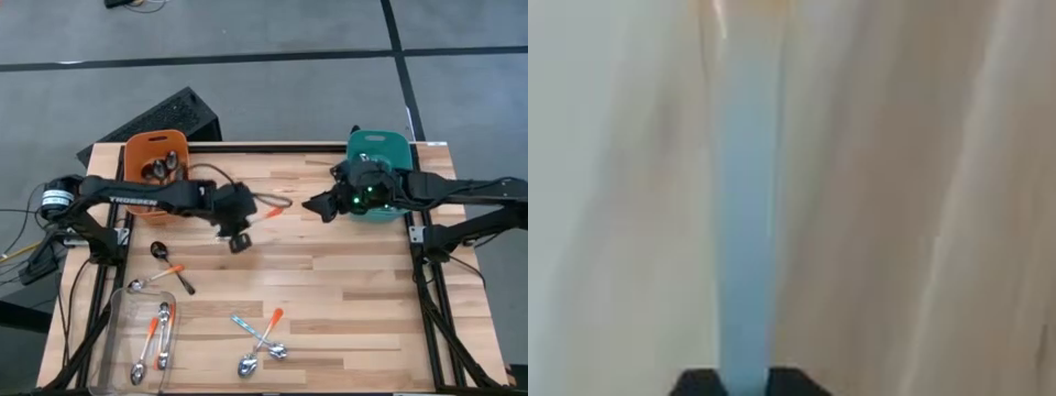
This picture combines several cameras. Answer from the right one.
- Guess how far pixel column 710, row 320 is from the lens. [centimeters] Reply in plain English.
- Around 21.9 cm.
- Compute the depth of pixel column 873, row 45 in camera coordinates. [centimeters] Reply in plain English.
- The camera is 24.5 cm from pixel column 873, row 45.
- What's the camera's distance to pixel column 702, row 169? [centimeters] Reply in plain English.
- That's 22.8 cm.
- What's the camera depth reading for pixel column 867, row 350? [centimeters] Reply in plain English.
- I'd say 22.5 cm.
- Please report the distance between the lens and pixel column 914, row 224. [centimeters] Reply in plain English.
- Somewhere near 23.5 cm.
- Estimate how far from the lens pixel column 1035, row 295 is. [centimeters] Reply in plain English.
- 23.7 cm from the camera.
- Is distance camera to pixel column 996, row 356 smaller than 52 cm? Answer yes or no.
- yes
